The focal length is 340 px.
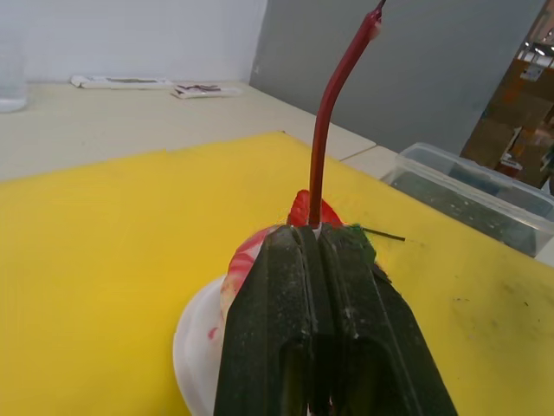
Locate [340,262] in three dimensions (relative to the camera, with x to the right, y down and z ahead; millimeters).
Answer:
(13, 11, 70)

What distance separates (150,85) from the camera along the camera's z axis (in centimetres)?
65.6

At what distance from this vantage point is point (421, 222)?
0.403 meters

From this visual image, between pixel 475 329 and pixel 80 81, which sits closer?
pixel 475 329

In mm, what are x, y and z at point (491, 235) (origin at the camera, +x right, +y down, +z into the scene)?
(262, 33, 416)

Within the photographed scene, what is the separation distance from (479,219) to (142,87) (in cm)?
60.3

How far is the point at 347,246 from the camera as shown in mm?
74

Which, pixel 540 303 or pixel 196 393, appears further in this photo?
pixel 540 303

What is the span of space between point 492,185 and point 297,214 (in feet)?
1.618

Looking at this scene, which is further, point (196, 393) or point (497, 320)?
point (497, 320)

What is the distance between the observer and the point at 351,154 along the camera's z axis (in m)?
0.613

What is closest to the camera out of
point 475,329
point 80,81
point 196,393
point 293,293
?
point 293,293

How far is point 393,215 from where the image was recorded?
400 mm

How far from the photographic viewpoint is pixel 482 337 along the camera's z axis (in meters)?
0.261

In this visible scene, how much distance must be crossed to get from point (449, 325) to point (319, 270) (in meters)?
0.245

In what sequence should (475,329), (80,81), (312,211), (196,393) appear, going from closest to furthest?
(312,211)
(196,393)
(475,329)
(80,81)

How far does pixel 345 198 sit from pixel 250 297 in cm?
35.6

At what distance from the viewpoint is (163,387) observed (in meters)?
0.177

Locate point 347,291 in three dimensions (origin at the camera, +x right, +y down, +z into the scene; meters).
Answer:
(0.013, 0.015, 0.063)

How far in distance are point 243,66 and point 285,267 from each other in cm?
91.2

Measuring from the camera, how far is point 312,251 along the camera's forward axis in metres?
0.074

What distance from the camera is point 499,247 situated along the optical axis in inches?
15.63
